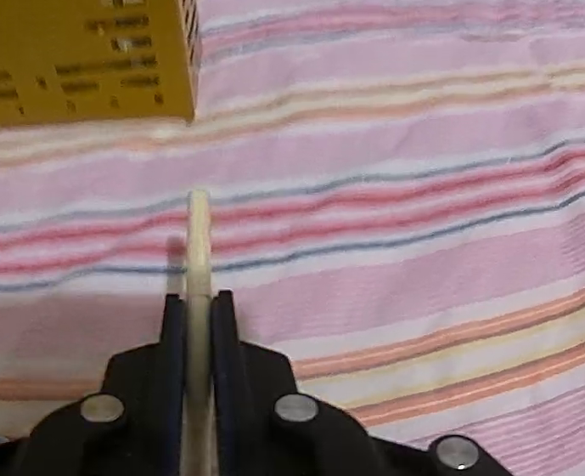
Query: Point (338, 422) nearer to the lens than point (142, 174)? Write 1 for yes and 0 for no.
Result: 1
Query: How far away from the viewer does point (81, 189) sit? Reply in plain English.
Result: 20.7cm or so.
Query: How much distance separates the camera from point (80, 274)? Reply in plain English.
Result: Approximately 17.9cm.
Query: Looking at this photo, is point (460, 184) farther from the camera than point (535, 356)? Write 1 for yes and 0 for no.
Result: 1
